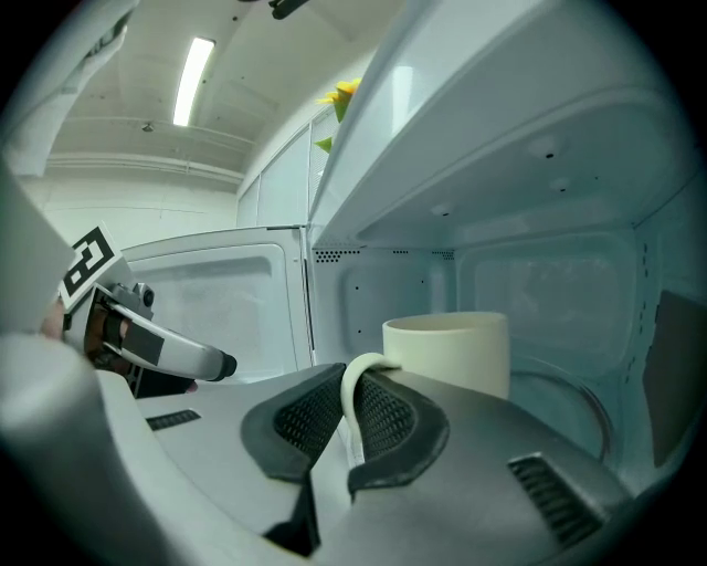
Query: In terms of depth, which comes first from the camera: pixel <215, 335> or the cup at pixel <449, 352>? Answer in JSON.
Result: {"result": "cup at pixel <449, 352>"}
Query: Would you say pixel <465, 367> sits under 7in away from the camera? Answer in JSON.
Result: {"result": true}
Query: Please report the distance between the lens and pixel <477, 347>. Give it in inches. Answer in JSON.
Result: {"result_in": 2.8}
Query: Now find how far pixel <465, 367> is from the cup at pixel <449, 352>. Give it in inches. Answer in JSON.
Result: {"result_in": 0.5}
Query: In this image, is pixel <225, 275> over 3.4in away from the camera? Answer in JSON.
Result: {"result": true}
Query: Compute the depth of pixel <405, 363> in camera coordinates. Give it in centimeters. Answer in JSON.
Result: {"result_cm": 9.1}
